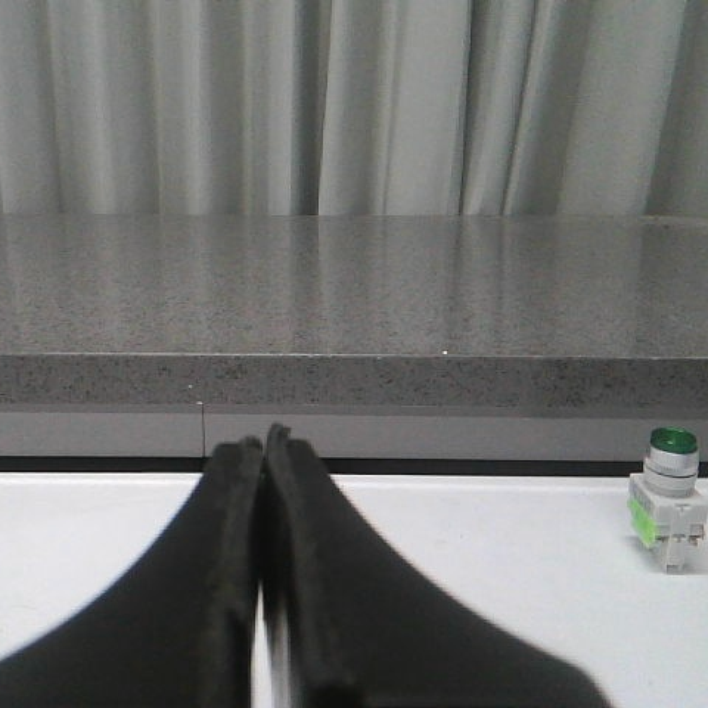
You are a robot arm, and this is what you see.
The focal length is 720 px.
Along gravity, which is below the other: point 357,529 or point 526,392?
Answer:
Point 526,392
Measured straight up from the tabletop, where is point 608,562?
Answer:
Approx. 0.0 centimeters
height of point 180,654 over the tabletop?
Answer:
Approx. 23.4 centimeters
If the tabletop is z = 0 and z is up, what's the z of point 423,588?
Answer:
Approx. 23.1 centimeters
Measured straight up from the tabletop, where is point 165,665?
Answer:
Approx. 23.4 centimeters
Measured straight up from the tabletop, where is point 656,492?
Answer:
Approx. 5.0 centimeters
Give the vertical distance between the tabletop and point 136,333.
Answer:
Approx. 9.7 centimeters
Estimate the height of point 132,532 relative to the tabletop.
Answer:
Approx. 0.0 centimeters
